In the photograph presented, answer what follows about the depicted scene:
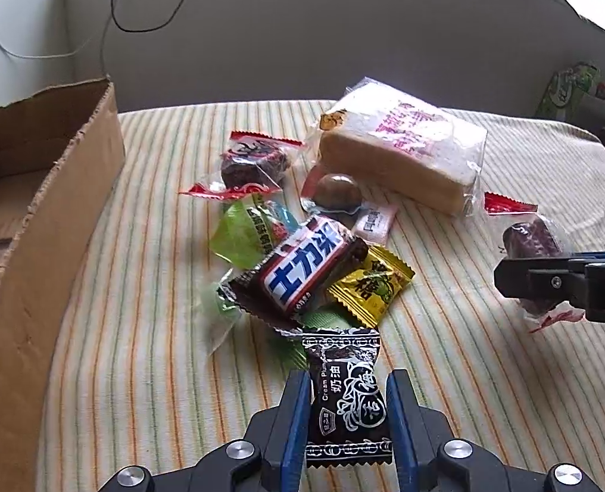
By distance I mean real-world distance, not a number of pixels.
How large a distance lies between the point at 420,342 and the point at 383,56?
67.6cm

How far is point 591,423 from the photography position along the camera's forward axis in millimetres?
128

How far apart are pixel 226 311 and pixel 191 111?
223mm

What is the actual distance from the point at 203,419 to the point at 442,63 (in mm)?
804

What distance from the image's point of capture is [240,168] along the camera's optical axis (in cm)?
20.2

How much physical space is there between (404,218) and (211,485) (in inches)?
7.60

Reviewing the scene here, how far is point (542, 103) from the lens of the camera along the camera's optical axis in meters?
0.78

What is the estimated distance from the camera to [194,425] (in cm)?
12.8

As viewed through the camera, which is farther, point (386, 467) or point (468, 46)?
point (468, 46)

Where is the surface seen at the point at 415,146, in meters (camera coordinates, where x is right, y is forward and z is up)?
(0.071, 0.224, 0.066)

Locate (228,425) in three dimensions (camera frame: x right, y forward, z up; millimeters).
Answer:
(-31, 129, -69)

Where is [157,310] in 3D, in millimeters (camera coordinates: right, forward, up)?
(-70, 165, -29)

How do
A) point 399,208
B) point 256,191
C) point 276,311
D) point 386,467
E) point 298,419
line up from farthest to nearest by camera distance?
point 399,208 > point 256,191 > point 276,311 > point 386,467 > point 298,419

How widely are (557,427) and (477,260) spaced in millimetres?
110

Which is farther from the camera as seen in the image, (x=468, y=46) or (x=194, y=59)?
(x=468, y=46)

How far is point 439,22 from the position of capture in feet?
2.03

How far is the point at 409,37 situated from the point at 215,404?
0.74 m

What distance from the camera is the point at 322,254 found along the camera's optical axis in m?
0.17

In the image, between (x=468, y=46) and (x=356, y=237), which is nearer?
(x=356, y=237)

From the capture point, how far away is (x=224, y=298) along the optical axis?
0.15 metres

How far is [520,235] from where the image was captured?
157mm

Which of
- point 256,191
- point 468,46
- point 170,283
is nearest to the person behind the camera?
point 170,283

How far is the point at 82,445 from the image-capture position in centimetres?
11.5
